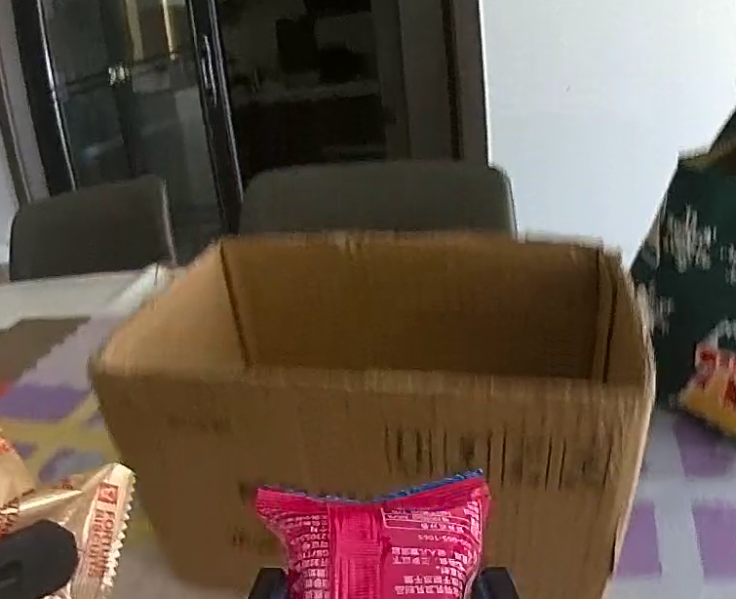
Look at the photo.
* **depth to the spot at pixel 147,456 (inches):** 10
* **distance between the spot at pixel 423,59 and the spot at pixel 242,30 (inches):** 73
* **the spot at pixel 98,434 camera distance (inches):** 17
